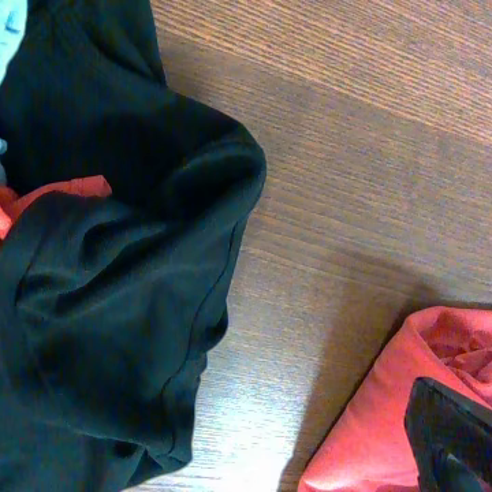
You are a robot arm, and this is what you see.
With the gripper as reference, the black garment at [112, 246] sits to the left.
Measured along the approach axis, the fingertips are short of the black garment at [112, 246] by 98 millimeters.
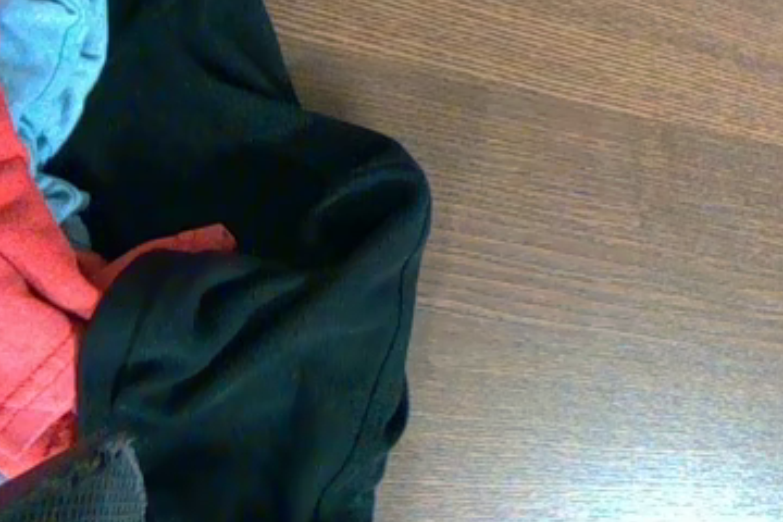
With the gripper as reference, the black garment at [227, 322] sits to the left.
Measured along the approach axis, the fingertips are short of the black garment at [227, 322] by 119 millimeters.
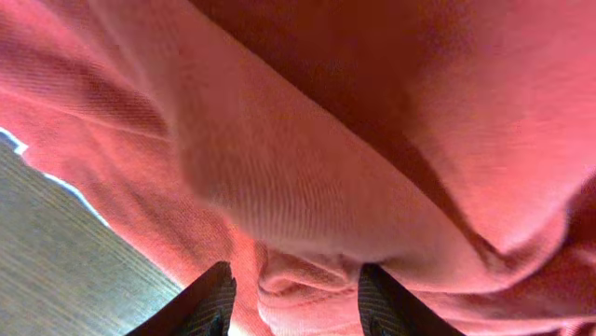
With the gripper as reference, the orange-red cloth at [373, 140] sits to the right.
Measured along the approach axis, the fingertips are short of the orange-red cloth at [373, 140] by 10 millimeters.
